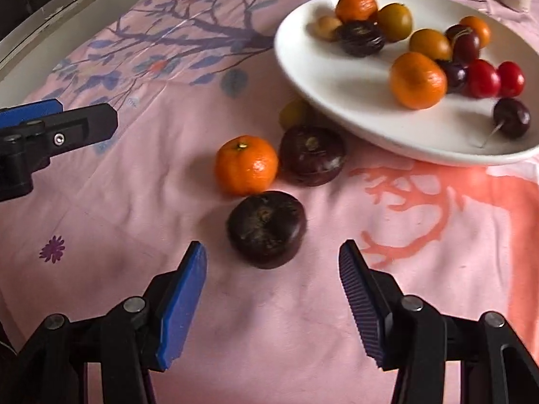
Operator: A person facing toward the camera: which side of the dark wrinkled fruit at (267, 226) is the orange fruit at (416, 81) on for them, left or right?
Robot: left
Operator: Knock the dark wrinkled fruit at (267, 226) into the orange fruit at (416, 81): which way does the orange fruit at (416, 81) go on camera, left or right?
Robot: right
Operator: If this photo were rotated 180 degrees, which would then sit nearer the bottom edge, the orange fruit at (416, 81) or the dark wrinkled fruit at (267, 226)?
Robot: the orange fruit
